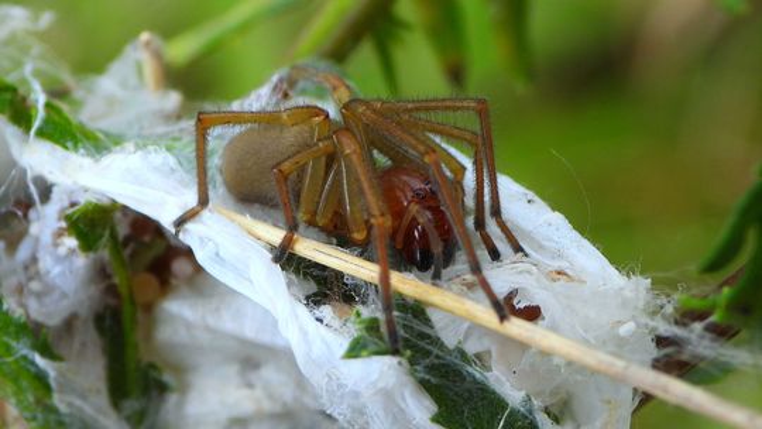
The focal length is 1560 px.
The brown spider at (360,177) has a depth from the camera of 7.8 centimeters.
